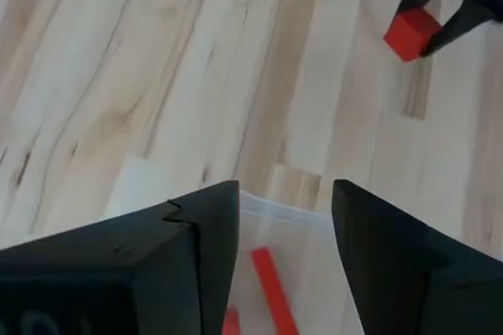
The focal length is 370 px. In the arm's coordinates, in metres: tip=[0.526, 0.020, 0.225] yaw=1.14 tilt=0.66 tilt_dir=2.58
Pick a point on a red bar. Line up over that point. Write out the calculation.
Red bar: at (265, 267)
Going straight down, the gripper lands at: (241, 232)
Error right in the image ≈ 0.020 m
Error up in the image ≈ -0.028 m
Image right, in the arm's axes = (cos(yaw), sin(yaw)) = (cos(1.14), sin(1.14)) = (0.418, 0.909)
Image up, in the arm's axes = (-sin(yaw), cos(yaw)) = (-0.909, 0.418)
Move = error right * image right + error up * image up = 0.020 * (0.418, 0.909) + (-0.028) * (-0.909, 0.418) = (0.034, 0.006) m
Target = tip + move = (0.526, 0.020) + (0.034, 0.006) = (0.560, 0.026) m
Distance to move = sqrt(0.034^2 + 0.006^2) = 0.035 m
Lined up before moving (within 0.02 m)? 0.035 >= 0.02, so no
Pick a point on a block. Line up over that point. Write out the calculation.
Block: at (414, 26)
Going straight down, the gripper lands at: (241, 232)
Error right in the image ≈ 0.136 m
Error up in the image ≈ 0.159 m
Image right, in the arm's axes = (cos(yaw), sin(yaw)) = (cos(1.14), sin(1.14)) = (0.418, 0.909)
Image up, in the arm's axes = (-sin(yaw), cos(yaw)) = (-0.909, 0.418)
Move = error right * image right + error up * image up = 0.136 * (0.418, 0.909) + 0.159 * (-0.909, 0.418) = (-0.088, 0.190) m
Target = tip + move = (0.526, 0.020) + (-0.088, 0.190) = (0.438, 0.210) m
Distance to move = sqrt((-0.088)^2 + 0.190^2) = 0.209 m
Lined up before moving (within 0.02 m)? 0.209 >= 0.02, so no
